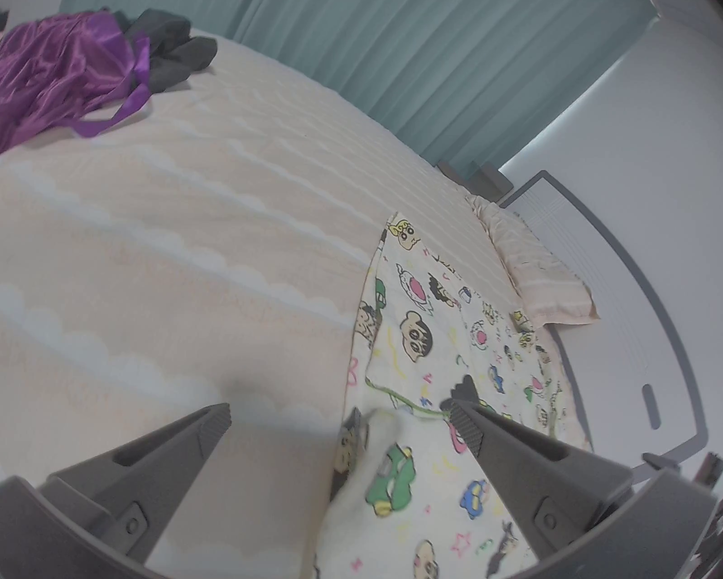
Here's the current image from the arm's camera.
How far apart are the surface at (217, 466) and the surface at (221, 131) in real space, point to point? Roughly 12.0 inches
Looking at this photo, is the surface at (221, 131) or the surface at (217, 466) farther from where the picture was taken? The surface at (221, 131)
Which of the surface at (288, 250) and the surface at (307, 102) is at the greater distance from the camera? The surface at (307, 102)
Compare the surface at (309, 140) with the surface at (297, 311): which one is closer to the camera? The surface at (297, 311)
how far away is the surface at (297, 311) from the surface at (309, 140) Roughly 12.2 inches
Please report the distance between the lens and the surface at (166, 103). Roughly 6.9 inches
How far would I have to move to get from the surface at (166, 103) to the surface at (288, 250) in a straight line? Roughly 10.2 inches
